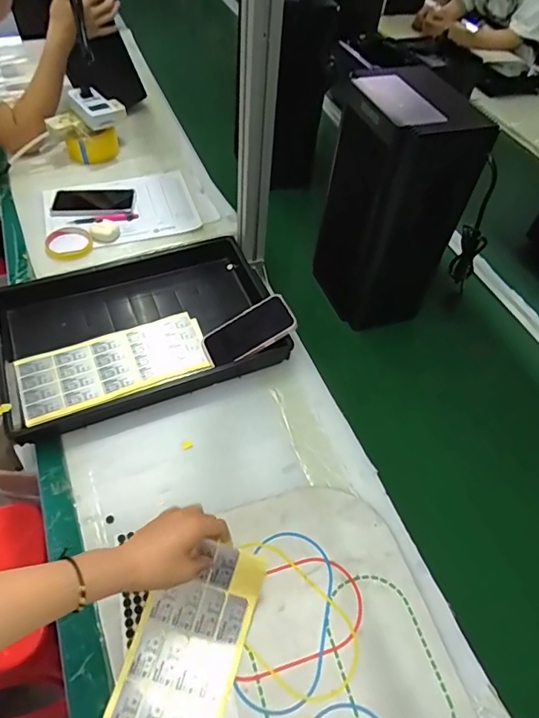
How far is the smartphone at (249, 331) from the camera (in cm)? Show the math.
Opposite edges: (209, 357), (289, 309)
Physical span parallel to the image plane: about 15.0 cm
Span in pixels = sqrt((289 - 209)^2 + (357 - 309)^2) = 93 px
Focal length: about 490 px
Distance = focal length * physical span / span in pixels = 490 * 15.0 / 93 = 79.0 cm
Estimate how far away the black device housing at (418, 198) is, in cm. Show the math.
Opposite edges: (444, 80), (339, 318)
Physical span parallel to the image plane: about 41.1 cm
Span in pixels = sqrt((444 - 339)^2 + (318 - 80)^2) = 260 px
Distance = focal length * physical span / span in pixels = 490 * 41.1 / 260 = 77.5 cm
